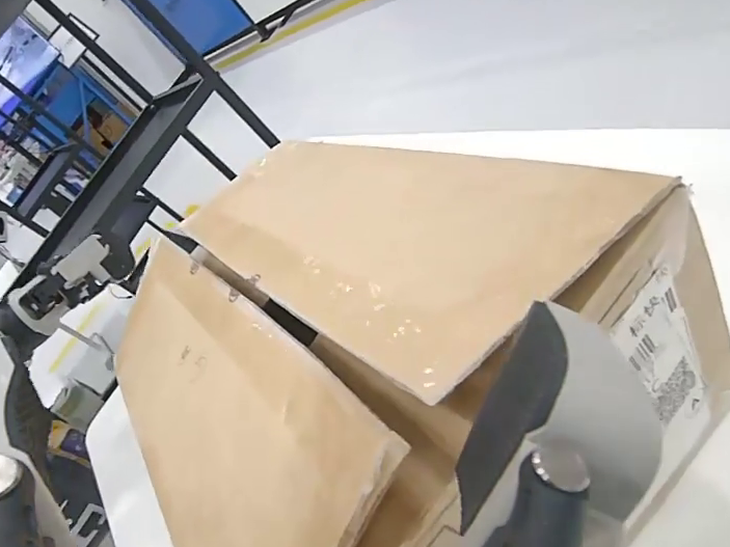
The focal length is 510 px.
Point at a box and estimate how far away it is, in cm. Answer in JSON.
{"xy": [299, 471], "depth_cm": 18.1}
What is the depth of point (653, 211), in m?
0.170
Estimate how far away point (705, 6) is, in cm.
121.3
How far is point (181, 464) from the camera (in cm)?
25.6
